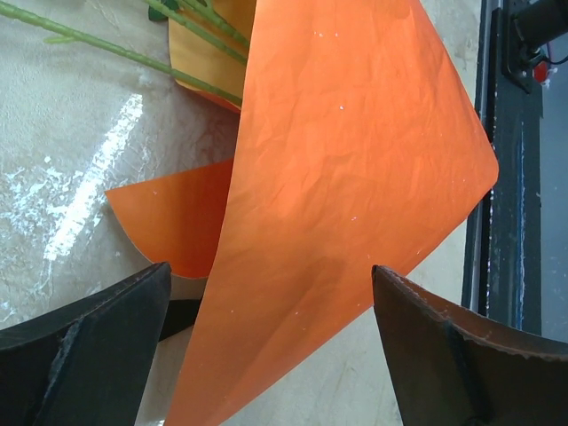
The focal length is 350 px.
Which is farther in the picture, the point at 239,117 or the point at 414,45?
the point at 239,117

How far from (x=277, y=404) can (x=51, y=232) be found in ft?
0.558

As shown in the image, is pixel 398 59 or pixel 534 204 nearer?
pixel 398 59

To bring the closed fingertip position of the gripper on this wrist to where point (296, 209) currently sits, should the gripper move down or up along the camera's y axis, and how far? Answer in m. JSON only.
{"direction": "up", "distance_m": 0.027}

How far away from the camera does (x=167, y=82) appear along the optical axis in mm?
226

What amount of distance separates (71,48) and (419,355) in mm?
237

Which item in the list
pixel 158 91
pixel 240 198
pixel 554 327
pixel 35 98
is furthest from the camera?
pixel 554 327

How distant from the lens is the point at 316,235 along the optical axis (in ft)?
0.538

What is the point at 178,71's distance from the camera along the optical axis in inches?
8.64

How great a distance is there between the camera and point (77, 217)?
0.610 ft

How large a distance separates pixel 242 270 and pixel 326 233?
1.83 inches

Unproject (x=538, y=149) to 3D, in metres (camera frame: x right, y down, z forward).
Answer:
(0.368, -0.098, 0.507)

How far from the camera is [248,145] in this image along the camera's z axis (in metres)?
0.133

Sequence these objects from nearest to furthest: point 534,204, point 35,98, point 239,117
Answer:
point 35,98
point 239,117
point 534,204

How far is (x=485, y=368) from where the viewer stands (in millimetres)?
67

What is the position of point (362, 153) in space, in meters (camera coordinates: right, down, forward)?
(0.037, -0.032, 0.177)

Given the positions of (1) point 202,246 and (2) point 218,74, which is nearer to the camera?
(1) point 202,246

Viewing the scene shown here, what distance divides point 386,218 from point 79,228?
0.555 feet

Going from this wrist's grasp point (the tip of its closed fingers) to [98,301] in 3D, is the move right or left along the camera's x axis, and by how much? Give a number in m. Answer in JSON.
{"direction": "left", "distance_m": 0.047}

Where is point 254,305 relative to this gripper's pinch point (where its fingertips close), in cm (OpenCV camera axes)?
(-0.8, 1.6, 0.6)

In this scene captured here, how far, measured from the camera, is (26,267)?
0.170 meters

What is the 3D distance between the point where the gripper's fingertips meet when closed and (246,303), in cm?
1.8

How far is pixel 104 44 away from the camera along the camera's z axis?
0.661 ft

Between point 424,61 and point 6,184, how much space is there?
0.236 metres

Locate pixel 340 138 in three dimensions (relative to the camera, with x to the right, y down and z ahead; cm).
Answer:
(2.4, -3.7, 16.5)

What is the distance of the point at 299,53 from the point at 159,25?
0.139 meters

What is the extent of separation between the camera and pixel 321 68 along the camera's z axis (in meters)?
0.153
